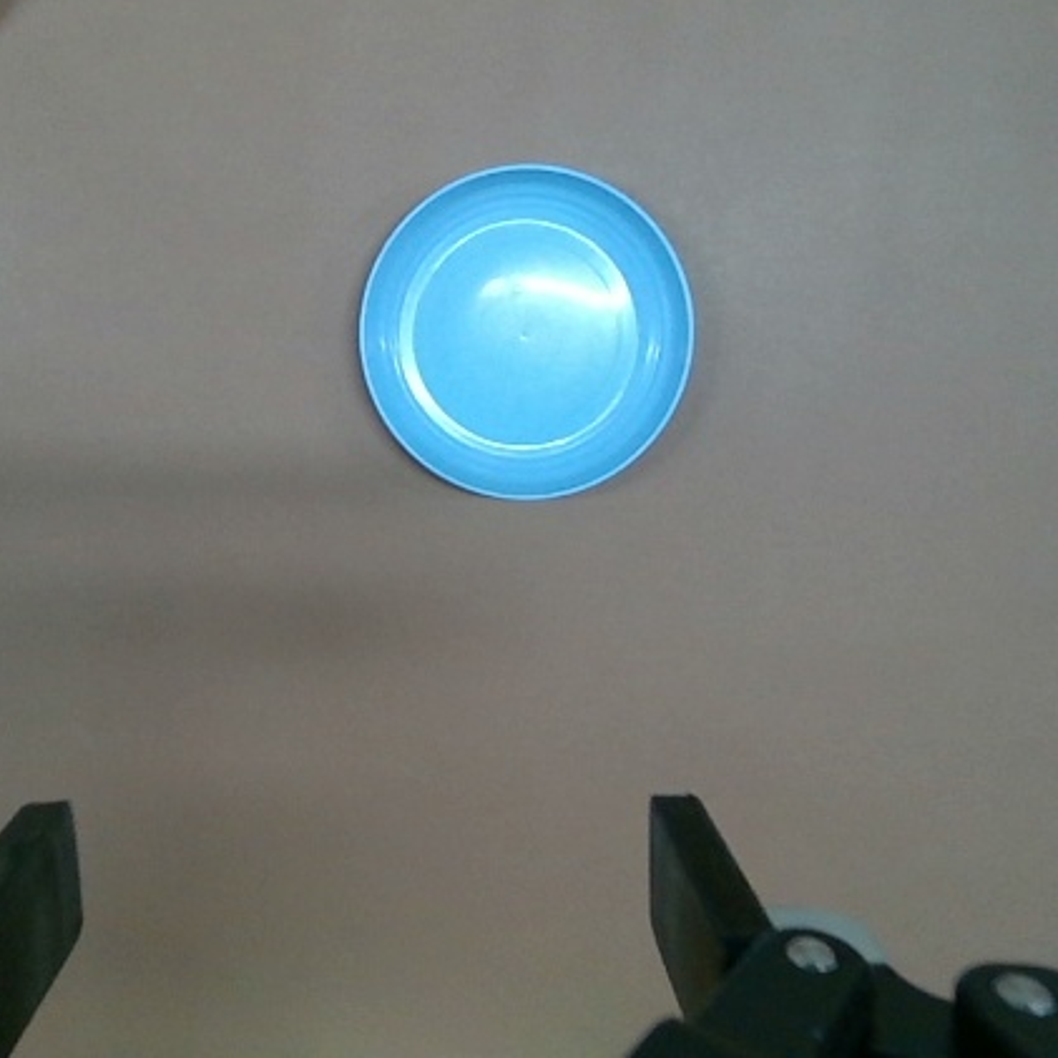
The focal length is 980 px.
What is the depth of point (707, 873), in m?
0.123
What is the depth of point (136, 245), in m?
0.603
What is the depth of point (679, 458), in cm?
60.1
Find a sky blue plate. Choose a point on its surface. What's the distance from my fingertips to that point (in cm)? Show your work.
Where the fingertips would meet: at (366, 813), depth ≈ 16.4 cm
Sky blue plate: at (529, 302), depth ≈ 58.9 cm
Forward = object depth - fingertip depth = 58.9 - 16.4 = 42.5 cm
Right of the fingertips ≈ 7.0 cm
Down from the fingertips ≈ -15.4 cm
Distance = sqrt(forward^2 + right^2 + down^2) = sqrt(42.5^2 + 7.0^2 + (-15.4)^2) = 45.7 cm
